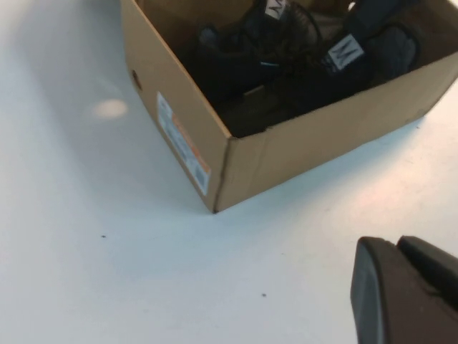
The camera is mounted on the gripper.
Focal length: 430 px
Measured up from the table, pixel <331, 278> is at 0.0 centimetres.
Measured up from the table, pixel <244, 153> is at 10.7 centimetres.
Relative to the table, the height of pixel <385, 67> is 7.0 centimetres.
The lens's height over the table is 38.8 centimetres.
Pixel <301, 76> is 6.9 centimetres above the table.
